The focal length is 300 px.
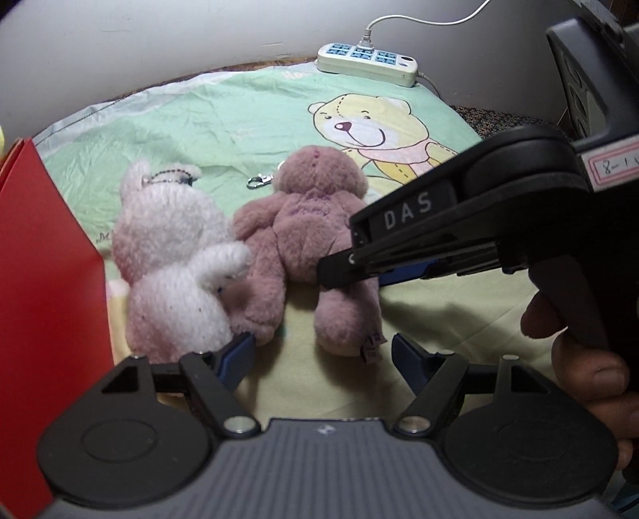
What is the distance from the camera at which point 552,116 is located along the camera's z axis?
830 millimetres

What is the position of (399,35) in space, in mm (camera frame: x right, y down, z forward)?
(152, -501, 491)

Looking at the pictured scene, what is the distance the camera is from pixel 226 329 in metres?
0.136

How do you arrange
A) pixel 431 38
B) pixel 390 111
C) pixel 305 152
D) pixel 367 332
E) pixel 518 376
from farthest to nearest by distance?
1. pixel 431 38
2. pixel 390 111
3. pixel 305 152
4. pixel 367 332
5. pixel 518 376

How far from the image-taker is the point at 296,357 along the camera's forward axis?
178 mm

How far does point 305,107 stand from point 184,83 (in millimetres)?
207

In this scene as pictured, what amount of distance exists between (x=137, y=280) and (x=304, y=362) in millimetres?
110

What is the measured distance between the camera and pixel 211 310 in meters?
0.135

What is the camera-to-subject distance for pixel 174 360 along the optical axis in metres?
0.128

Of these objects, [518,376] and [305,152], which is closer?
[518,376]

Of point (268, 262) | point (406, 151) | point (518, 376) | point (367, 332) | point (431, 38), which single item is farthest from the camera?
point (431, 38)

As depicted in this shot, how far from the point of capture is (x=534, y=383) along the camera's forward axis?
70 millimetres

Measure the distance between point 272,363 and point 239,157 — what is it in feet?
0.661

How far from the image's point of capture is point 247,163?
26.6 cm

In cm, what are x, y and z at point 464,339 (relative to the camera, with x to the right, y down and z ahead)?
(9.7, 5.3, 19.4)

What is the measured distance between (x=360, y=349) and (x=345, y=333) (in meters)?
0.016

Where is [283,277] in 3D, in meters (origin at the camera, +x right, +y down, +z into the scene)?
(-0.029, 0.007, 0.184)

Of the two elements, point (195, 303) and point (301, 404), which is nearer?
point (195, 303)

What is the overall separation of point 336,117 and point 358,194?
0.177 m

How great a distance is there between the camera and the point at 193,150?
0.272 metres

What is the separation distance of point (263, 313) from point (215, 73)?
41.5cm

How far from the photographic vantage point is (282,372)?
0.564ft
